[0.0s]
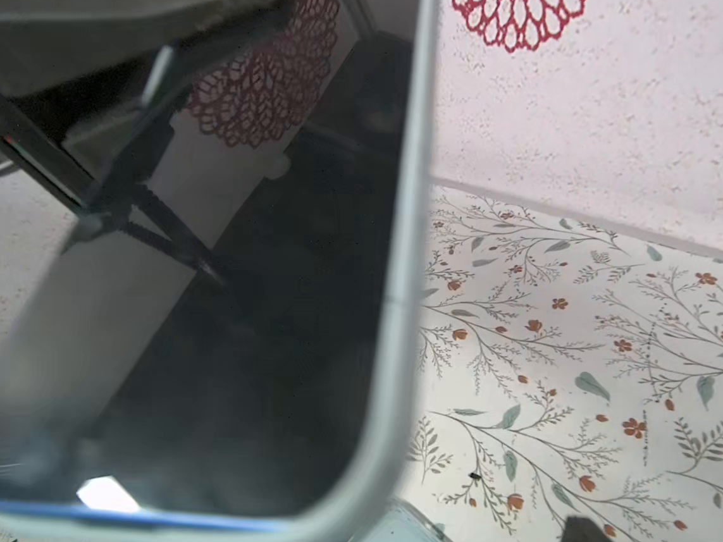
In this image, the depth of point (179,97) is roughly 12.1 cm.
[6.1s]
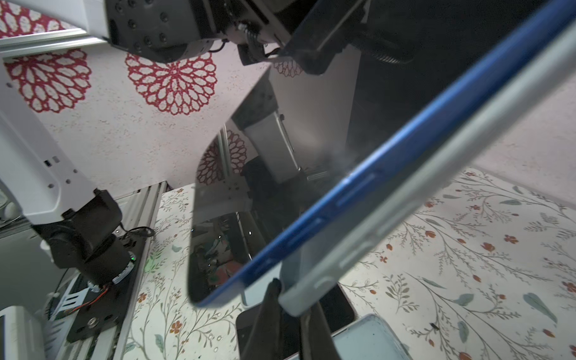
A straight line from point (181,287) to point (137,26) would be 34.2 cm long.
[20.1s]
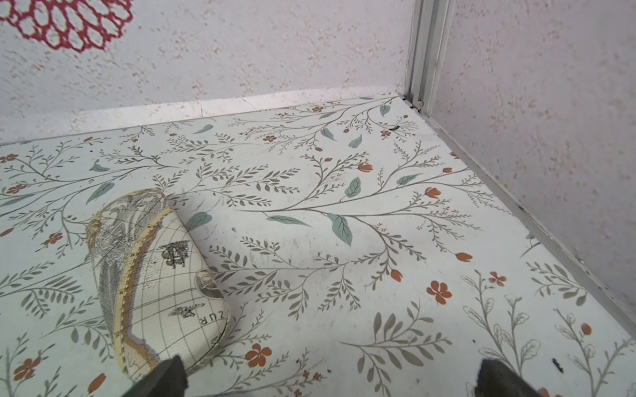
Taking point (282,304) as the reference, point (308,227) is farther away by 5.3 cm.
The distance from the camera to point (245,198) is 29.9 cm.
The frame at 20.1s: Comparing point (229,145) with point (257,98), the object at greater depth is point (257,98).
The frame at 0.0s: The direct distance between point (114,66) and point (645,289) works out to 45.9 cm.
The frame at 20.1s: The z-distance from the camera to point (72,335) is 20.6 cm.
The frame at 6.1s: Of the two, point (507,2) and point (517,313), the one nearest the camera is point (507,2).
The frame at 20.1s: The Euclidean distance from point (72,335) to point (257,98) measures 36.5 cm.
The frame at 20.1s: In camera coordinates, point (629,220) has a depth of 22.7 cm.
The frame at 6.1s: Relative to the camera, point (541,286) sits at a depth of 26.8 cm.
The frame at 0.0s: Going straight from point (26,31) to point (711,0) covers 51.5 cm.
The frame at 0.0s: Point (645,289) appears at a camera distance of 40.5 cm.
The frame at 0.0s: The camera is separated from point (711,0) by 37.5 cm.
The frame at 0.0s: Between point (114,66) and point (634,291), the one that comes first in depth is point (114,66).
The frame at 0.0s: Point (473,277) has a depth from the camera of 48.6 cm.
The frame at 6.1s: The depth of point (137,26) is 16.3 cm.
